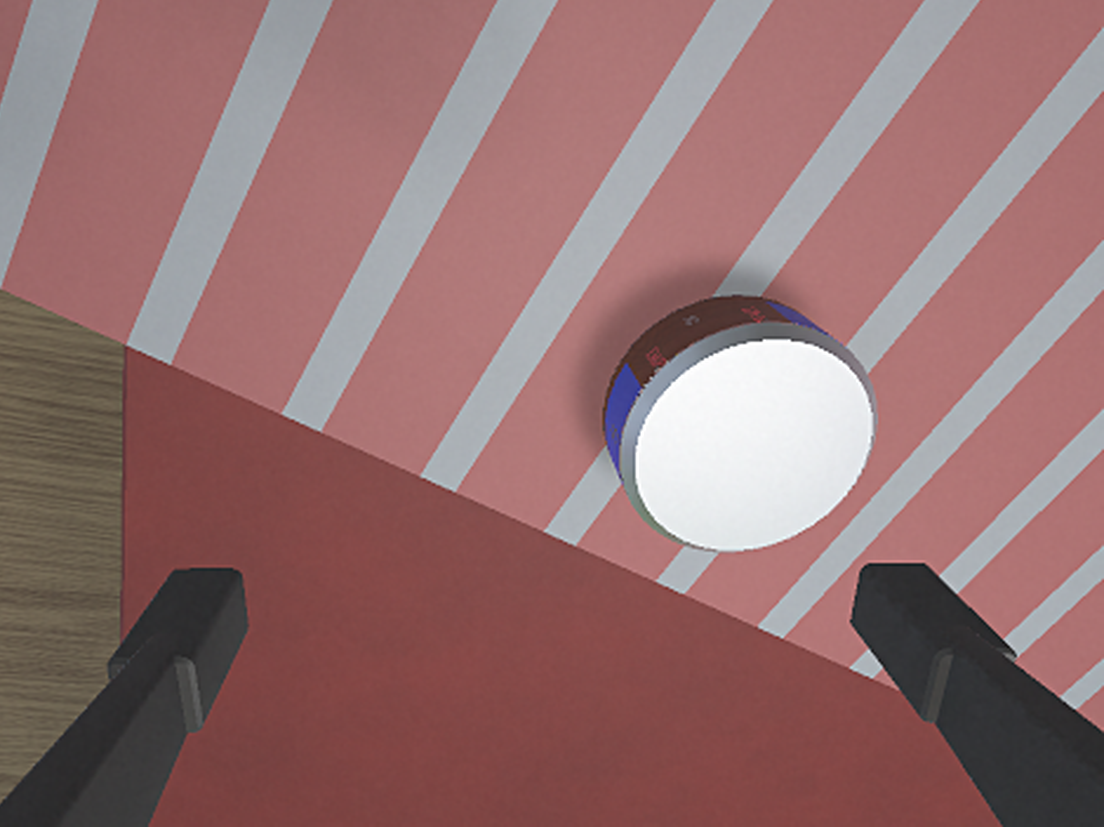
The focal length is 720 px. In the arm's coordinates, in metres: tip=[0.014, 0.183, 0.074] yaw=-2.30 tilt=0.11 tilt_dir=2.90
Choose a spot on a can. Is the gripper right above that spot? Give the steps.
Can: pixel (737, 422)
Spot straight below the gripper: (488, 285)
Offset right in the picture ~ 0.075 m
Offset up in the picture ~ -0.035 m
Picture right, in the arm's axes = (cos(yaw), sin(yaw)) = (cos(-2.30), sin(-2.30)) = (-0.666, -0.746)
Picture up, in the arm's axes = (-sin(yaw), cos(yaw)) = (0.746, -0.666)
Move = offset right * picture right + offset up * picture up = 0.075 * (-0.666, -0.746) + (-0.035) * (0.746, -0.666) = (-0.076, -0.033) m
New position = tip + move = (0.014, 0.183) + (-0.076, -0.033) = (-0.062, 0.150) m
Length of the move = sqrt((-0.076)**2 + (-0.033)**2) = 0.083 m
Lined up (within 0.02 m)? 0.083 >= 0.02, so no
